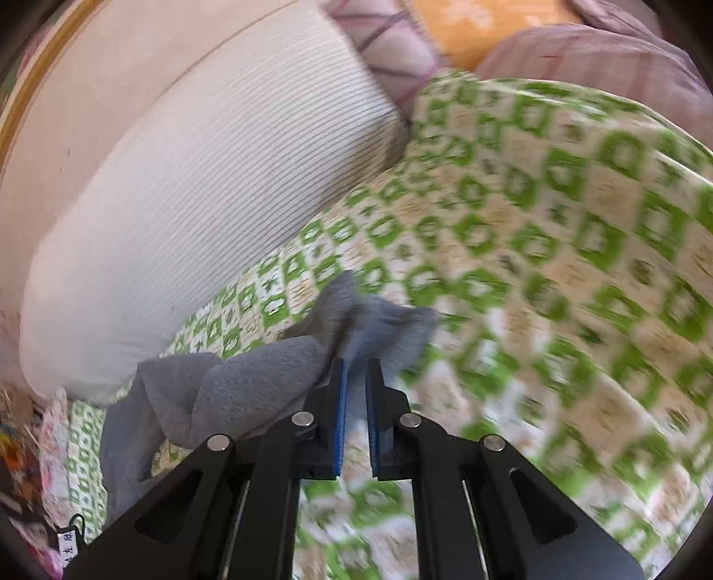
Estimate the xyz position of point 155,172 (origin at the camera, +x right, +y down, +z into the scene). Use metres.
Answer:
(-0.323, -0.198, 0.323)

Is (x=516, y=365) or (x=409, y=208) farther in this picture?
(x=409, y=208)

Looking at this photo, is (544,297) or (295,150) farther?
(295,150)

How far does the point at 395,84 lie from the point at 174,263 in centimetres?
47.1

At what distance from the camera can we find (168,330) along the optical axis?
0.468m

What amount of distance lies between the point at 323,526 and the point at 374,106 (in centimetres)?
49.3

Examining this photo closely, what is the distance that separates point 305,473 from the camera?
6.5 centimetres

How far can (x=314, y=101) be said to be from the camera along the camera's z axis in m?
0.327

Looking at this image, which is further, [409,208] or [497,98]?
[409,208]

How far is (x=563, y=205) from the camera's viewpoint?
162 millimetres

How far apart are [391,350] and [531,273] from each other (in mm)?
117

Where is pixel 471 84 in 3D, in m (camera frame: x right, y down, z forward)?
(0.120, -0.217, 0.201)

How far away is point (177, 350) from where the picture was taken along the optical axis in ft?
1.227

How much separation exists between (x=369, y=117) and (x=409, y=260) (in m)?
0.263

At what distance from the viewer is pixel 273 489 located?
0.049m

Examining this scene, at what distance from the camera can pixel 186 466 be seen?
0.172 ft

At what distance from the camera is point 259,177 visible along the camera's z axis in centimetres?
37.0
